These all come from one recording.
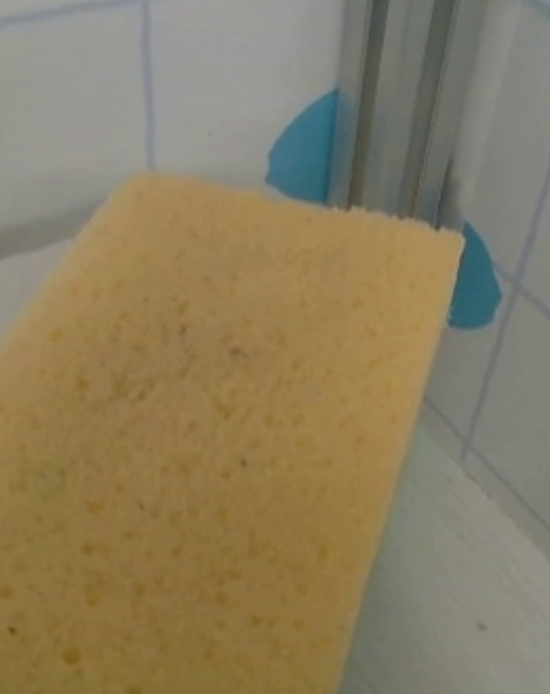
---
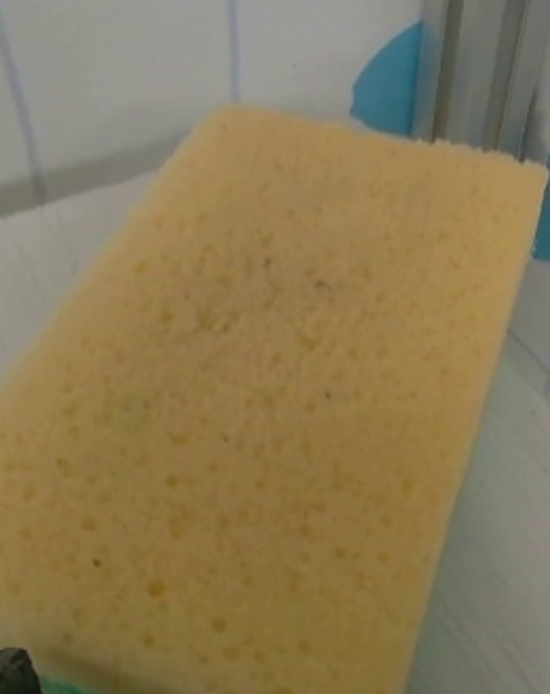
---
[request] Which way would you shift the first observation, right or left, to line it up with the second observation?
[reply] Right.
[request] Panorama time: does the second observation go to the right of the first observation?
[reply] No.
